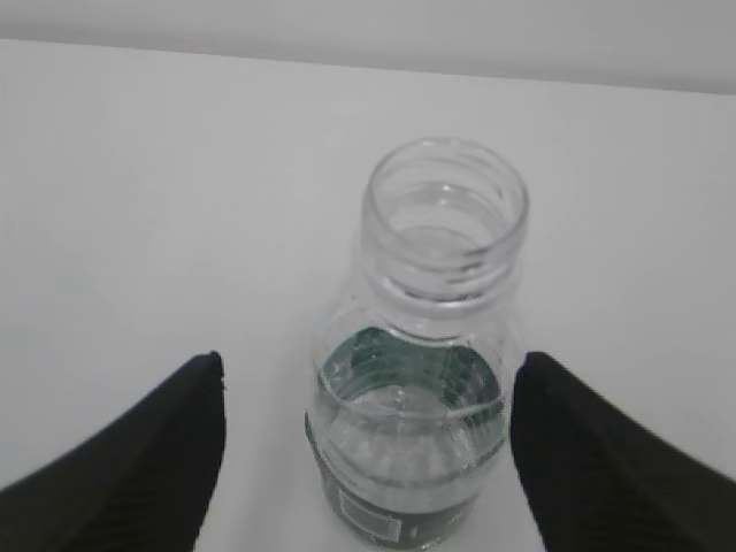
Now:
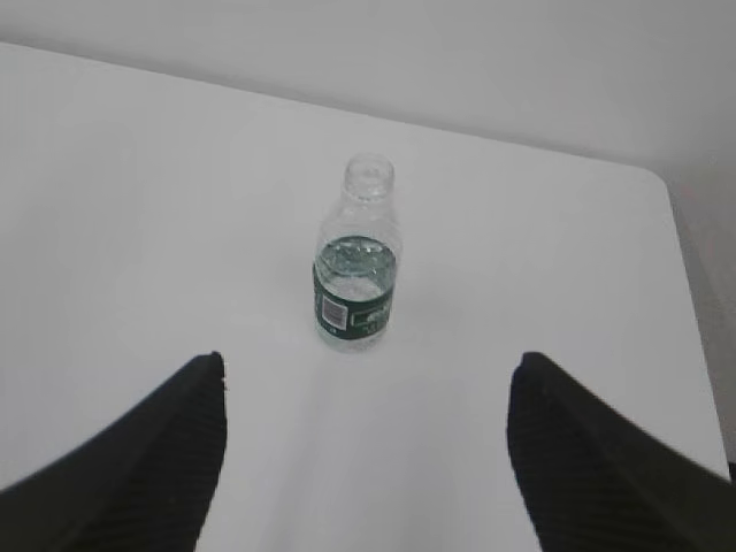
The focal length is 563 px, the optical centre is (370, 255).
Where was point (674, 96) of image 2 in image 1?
out of view
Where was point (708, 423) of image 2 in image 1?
out of view
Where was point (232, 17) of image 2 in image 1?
out of view
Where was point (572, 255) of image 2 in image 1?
out of view
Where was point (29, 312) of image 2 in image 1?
out of view
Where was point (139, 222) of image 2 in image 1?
out of view
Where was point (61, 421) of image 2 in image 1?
out of view
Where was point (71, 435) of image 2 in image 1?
out of view
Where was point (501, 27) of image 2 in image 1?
out of view
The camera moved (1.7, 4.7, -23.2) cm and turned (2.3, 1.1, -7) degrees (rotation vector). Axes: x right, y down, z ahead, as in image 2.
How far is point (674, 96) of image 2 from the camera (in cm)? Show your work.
Same point in image 1: out of view, so can't triangulate
Depth by eye ≈ 58.4 cm
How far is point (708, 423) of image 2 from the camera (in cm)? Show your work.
Same point in image 1: out of view, so can't triangulate
Depth by eye ≈ 43.9 cm
